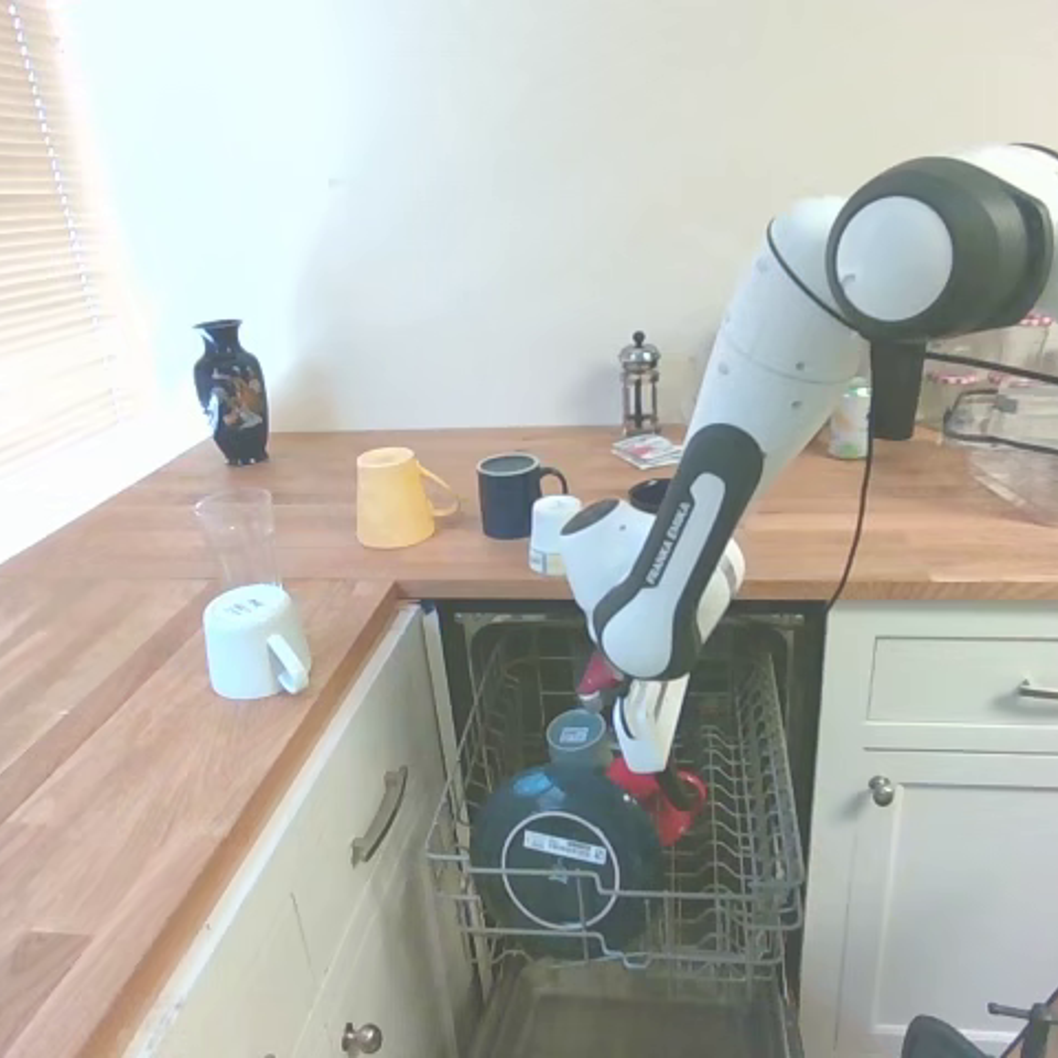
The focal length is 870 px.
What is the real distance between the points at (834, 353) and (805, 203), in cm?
10.7
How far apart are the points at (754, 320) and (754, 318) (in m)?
0.002
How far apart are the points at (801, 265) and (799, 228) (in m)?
0.026
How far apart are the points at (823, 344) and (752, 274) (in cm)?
7.6
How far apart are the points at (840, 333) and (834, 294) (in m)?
0.031
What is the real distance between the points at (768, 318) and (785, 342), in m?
0.022
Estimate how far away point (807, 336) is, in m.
0.618
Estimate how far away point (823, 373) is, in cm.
63.5
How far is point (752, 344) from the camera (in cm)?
64.3
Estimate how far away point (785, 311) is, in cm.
61.7
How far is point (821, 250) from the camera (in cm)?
59.2
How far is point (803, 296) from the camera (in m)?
0.607
